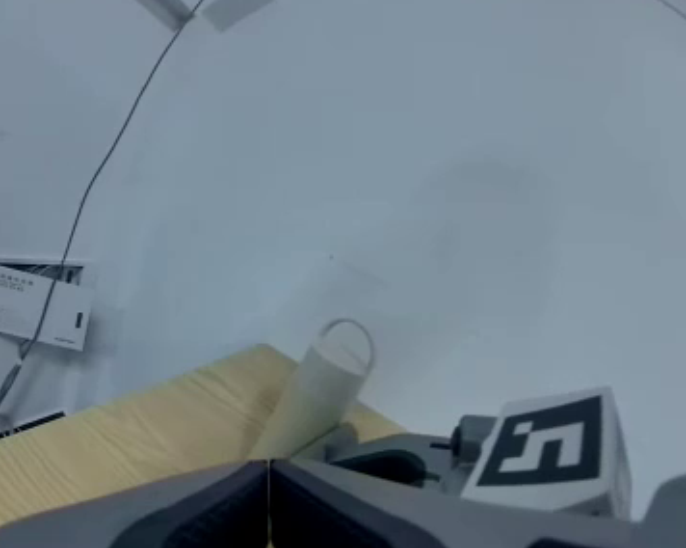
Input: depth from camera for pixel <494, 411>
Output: 55 centimetres
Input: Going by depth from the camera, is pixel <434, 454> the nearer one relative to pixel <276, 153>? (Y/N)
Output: Y
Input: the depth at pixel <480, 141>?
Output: 58 centimetres
